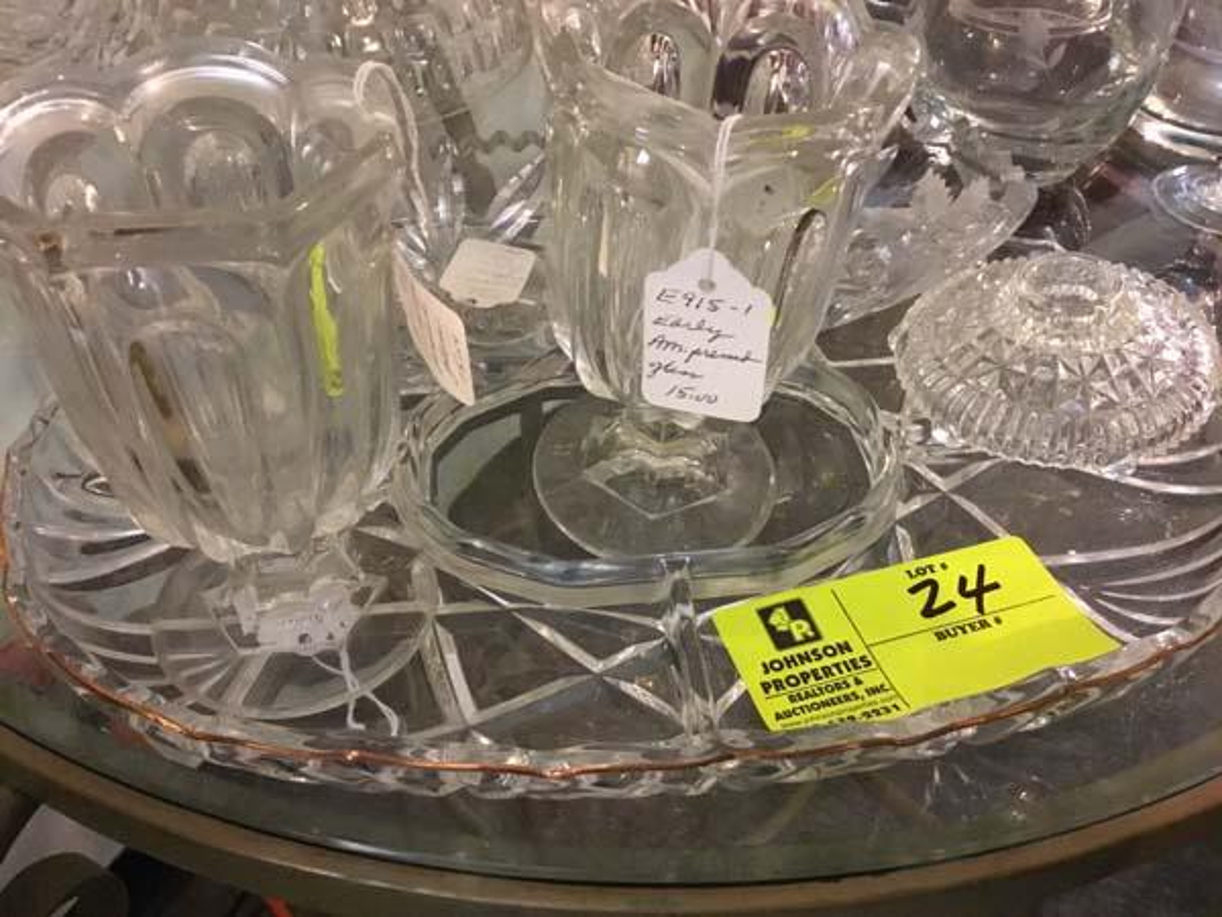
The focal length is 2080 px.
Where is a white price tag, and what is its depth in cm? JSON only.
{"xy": [705, 339], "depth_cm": 56.9}
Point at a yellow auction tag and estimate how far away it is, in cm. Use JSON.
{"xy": [905, 636], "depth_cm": 58.9}
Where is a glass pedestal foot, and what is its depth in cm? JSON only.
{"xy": [284, 638], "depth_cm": 59.7}
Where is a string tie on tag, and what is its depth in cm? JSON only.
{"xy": [717, 192], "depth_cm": 55.0}
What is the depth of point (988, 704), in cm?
56.4
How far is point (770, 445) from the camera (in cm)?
67.5
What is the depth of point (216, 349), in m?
0.537
